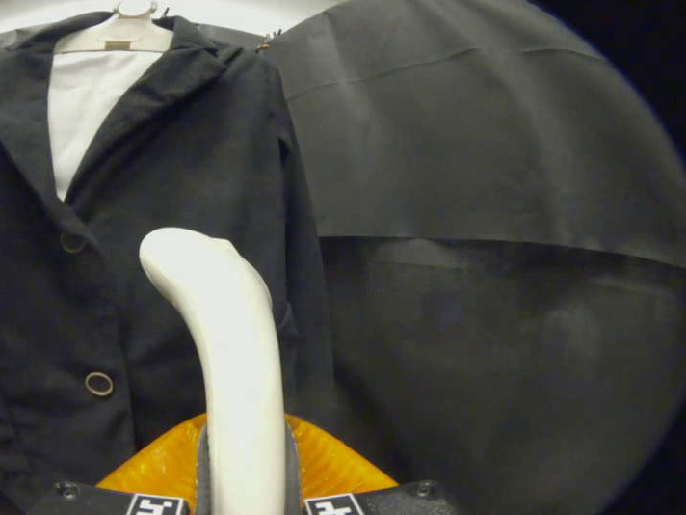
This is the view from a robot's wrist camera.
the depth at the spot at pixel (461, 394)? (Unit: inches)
16.7 in
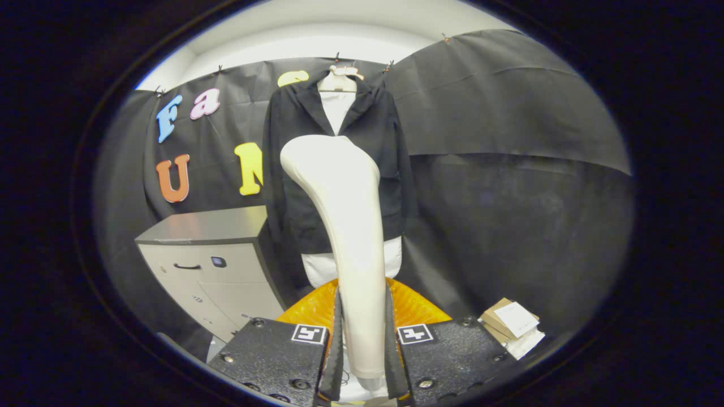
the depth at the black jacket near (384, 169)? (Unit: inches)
18.1 in
